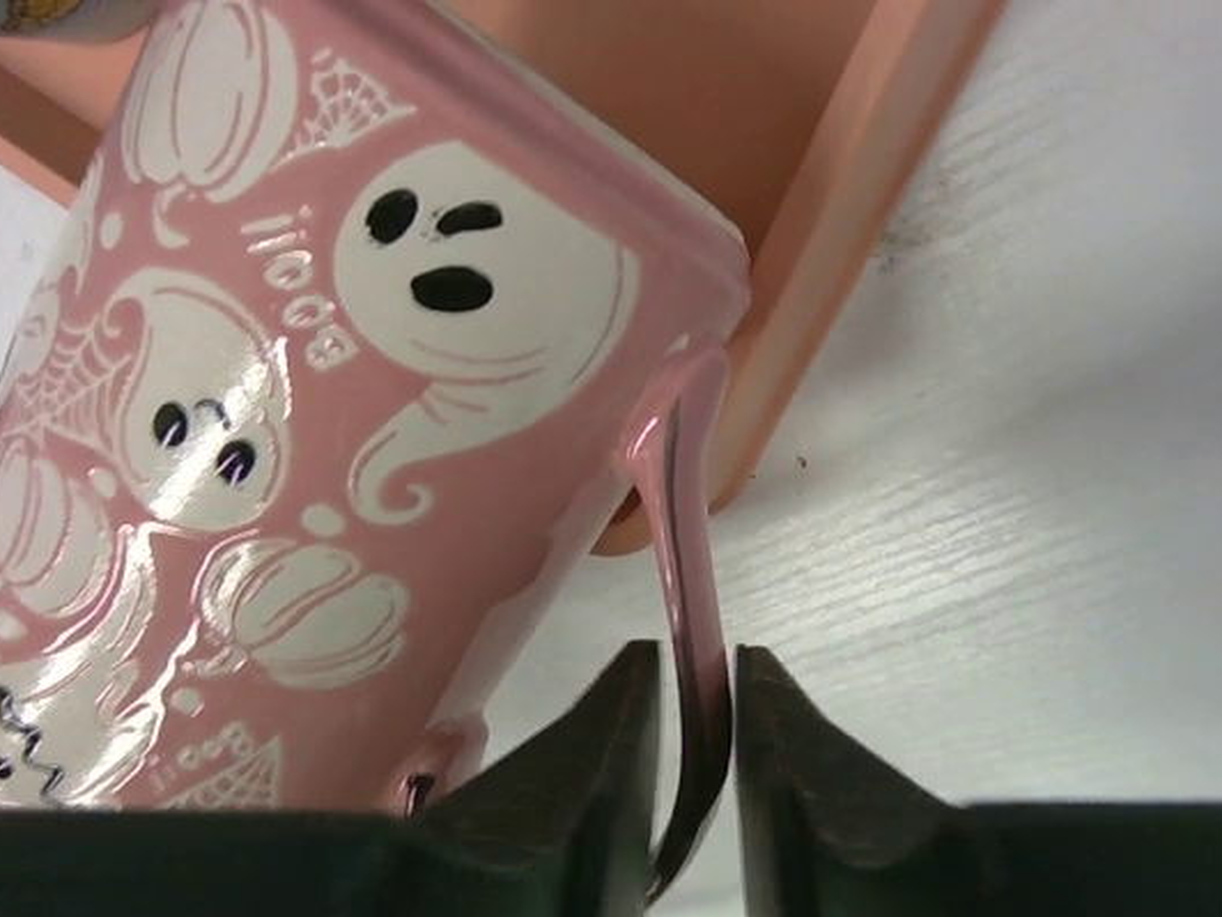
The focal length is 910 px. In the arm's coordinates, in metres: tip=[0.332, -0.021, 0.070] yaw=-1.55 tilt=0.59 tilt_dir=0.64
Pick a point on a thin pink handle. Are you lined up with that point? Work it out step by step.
Thin pink handle: pixel (692, 573)
Going straight down, the gripper lands at: (809, 523)
Offset right in the picture ≈ 0.004 m
Offset up in the picture ≈ 0.022 m, ignoring height (the point only appears below the landing spot because of the viewpoint)
Picture right, in the arm's axes = (cos(yaw), sin(yaw)) = (cos(-1.55), sin(-1.55)) = (0.021, -1.000)
Picture up, in the arm's axes = (-sin(yaw), cos(yaw)) = (1.000, 0.021)
Move = offset right · picture right + offset up · picture up = 0.004 · (0.021, -1.000) + 0.022 · (1.000, 0.021) = (0.022, -0.004) m
New position = tip + move = (0.332, -0.021) + (0.022, -0.004) = (0.354, -0.025) m
Length of the move = √(0.022² + (-0.004)²) = 0.022 m
Lined up (within 0.02 m)? 0.022 ≥ 0.02, so no
